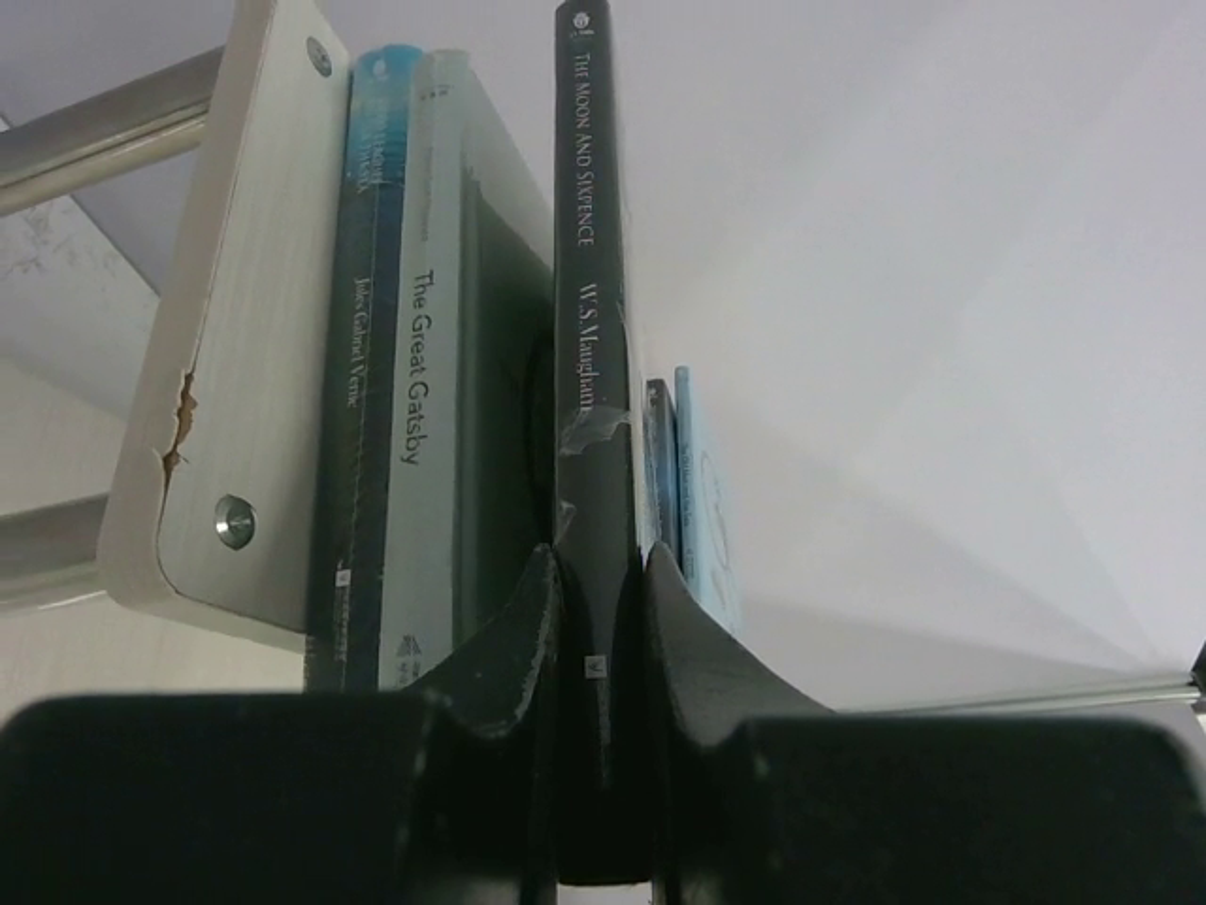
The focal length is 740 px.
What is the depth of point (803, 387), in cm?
66.5
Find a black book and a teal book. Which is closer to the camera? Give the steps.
Black book: at (605, 532), depth ~ 13.4 cm
Teal book: at (362, 338), depth ~ 20.4 cm
Compare the depths: 13.4 < 20.4
Closer: black book
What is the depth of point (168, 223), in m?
0.56
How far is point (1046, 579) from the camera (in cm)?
86.4
